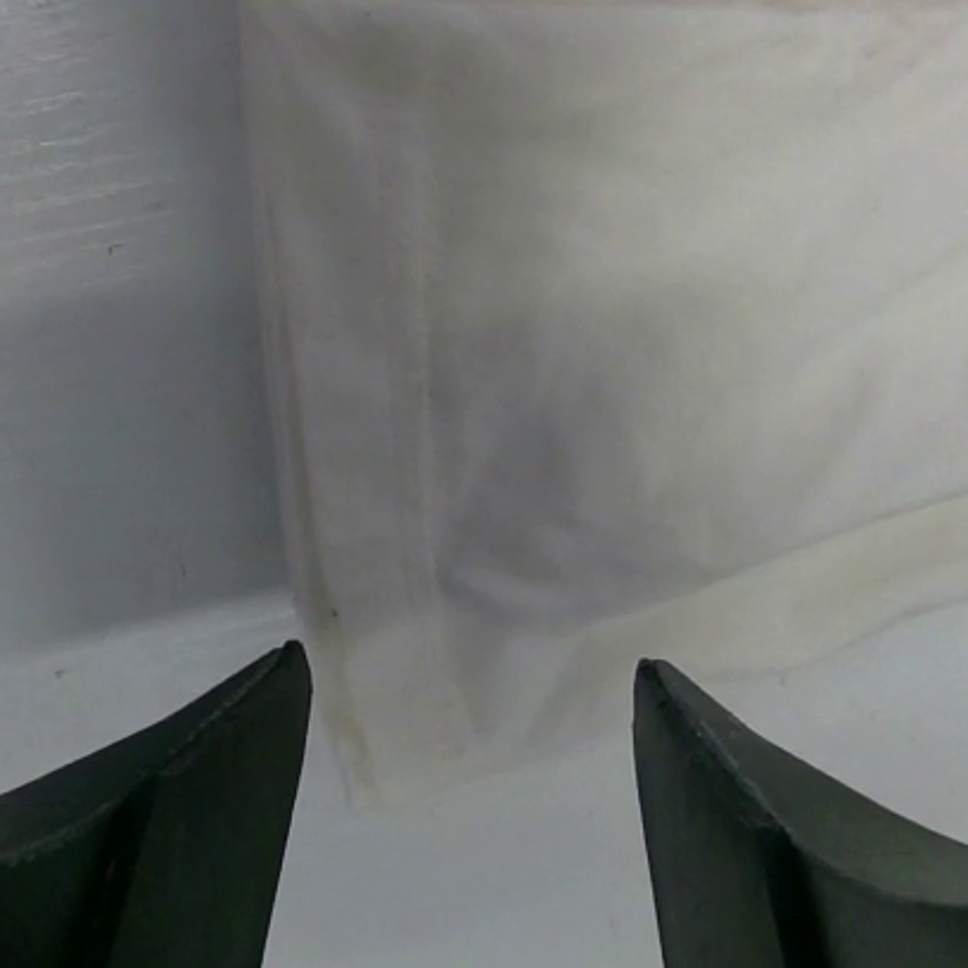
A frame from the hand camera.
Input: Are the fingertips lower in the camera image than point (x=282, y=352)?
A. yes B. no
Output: A.
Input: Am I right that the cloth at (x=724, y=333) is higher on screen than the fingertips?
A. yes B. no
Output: A.
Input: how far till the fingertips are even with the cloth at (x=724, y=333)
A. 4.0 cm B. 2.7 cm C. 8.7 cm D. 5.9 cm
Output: D.
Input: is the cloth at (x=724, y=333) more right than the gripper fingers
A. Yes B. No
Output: A.
